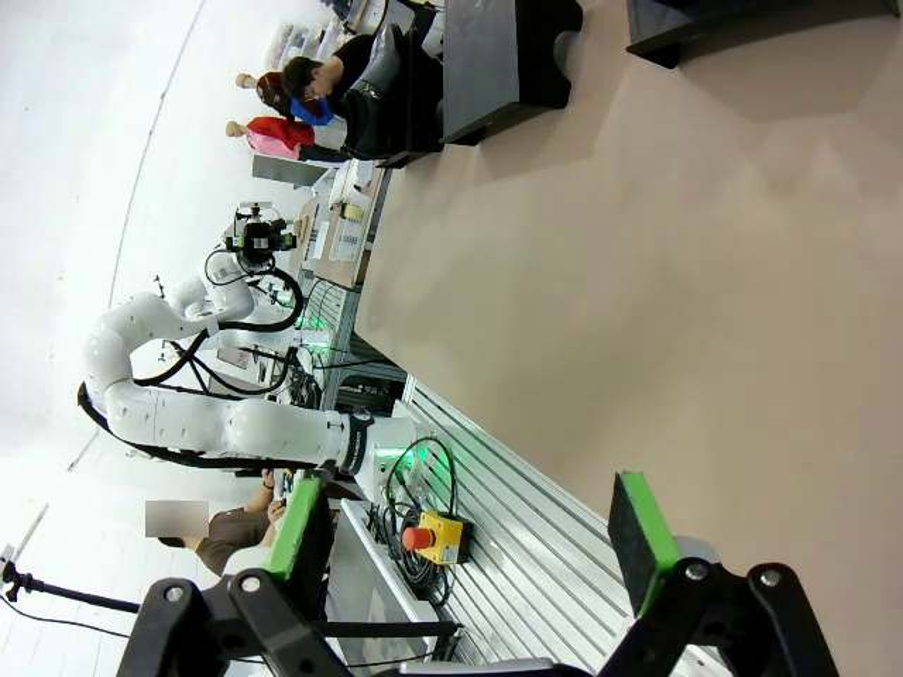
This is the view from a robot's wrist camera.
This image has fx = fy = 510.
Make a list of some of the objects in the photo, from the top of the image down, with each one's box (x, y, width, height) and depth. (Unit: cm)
doll in red clothing: [226, 117, 123, 45], 431.5 cm
yellow emergency stop box: [416, 512, 57, 54], 78.1 cm

